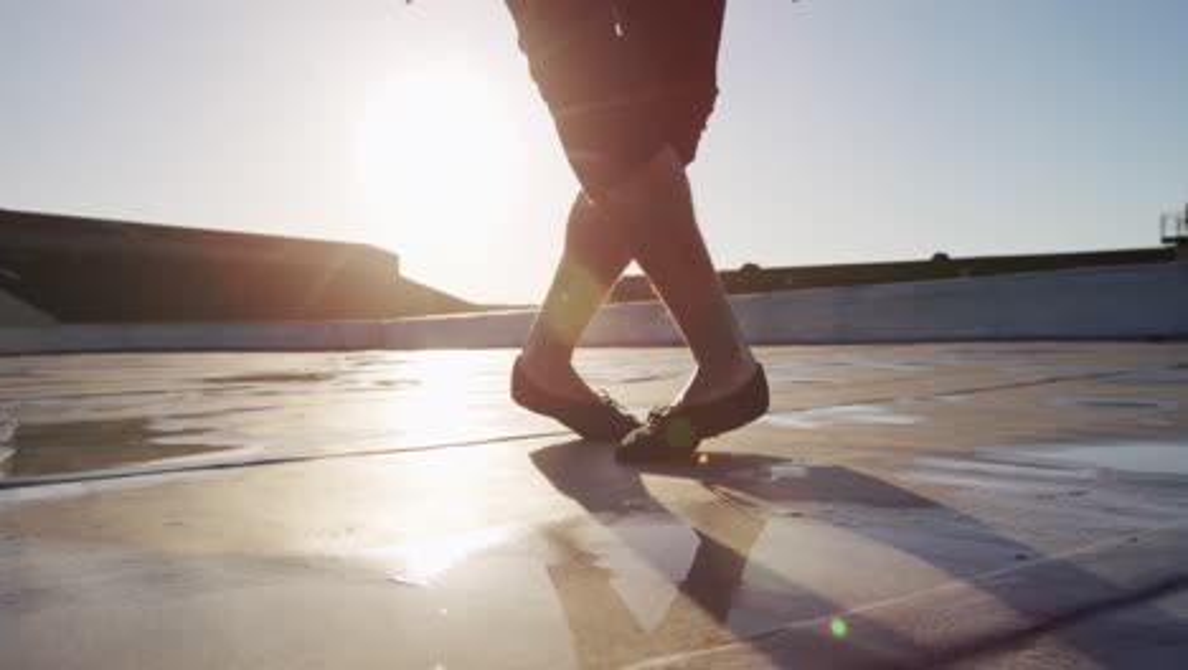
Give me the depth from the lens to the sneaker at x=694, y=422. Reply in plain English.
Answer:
The camera is 2.18 m from the sneaker at x=694, y=422.
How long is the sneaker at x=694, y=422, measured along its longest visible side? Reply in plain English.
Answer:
Around 0.25 m, longest side.
